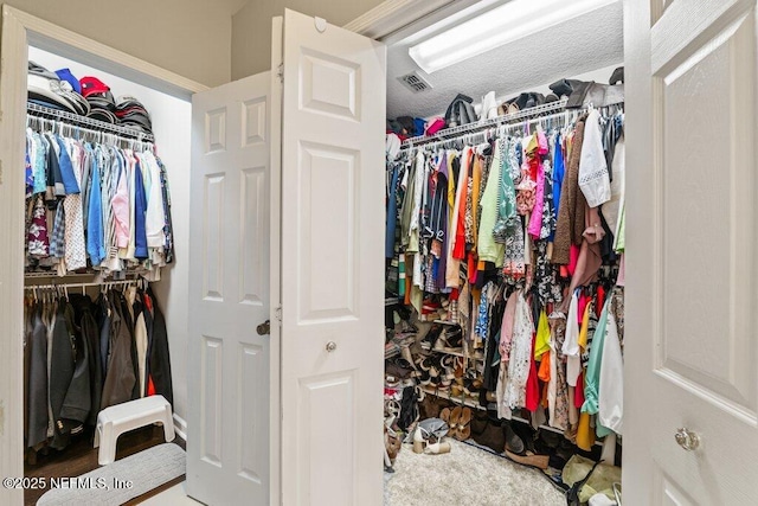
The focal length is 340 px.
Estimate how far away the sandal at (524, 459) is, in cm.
192.6
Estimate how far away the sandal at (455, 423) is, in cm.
230.1
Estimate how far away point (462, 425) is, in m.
2.244
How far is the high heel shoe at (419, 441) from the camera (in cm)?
208.9
